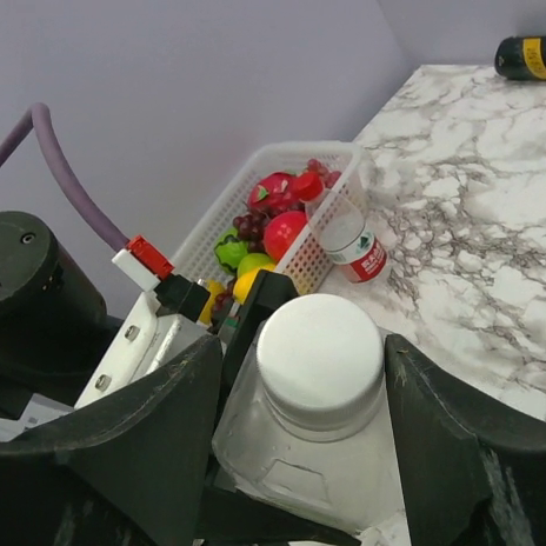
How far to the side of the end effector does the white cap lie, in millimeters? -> right 6
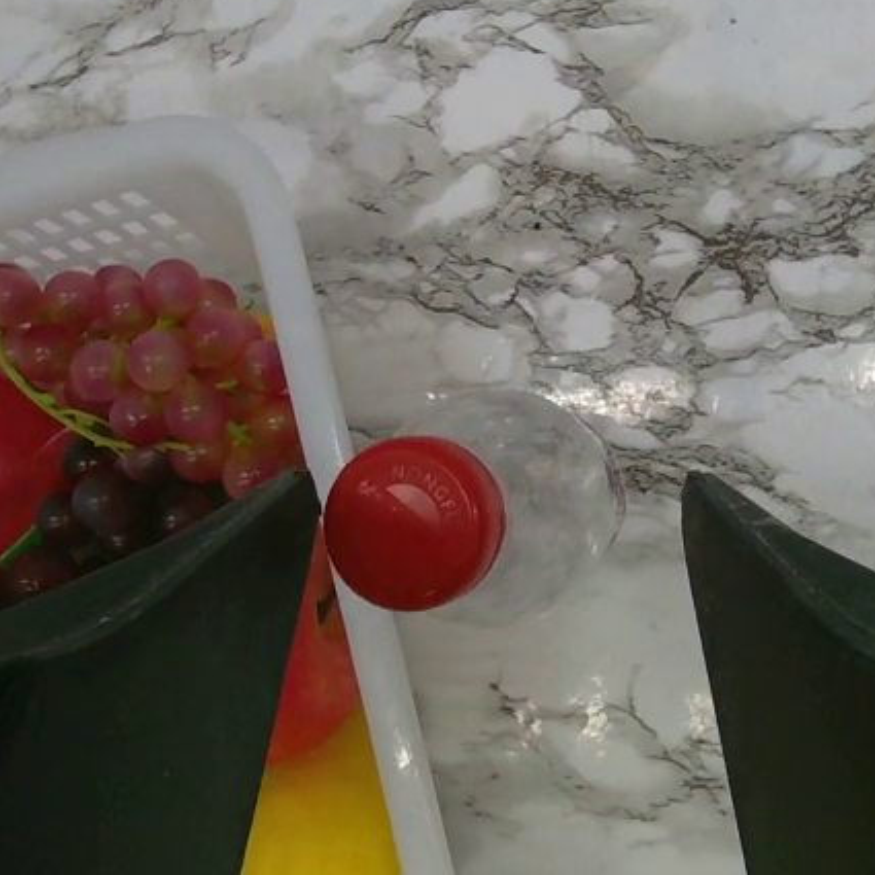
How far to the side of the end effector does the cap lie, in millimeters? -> left 13
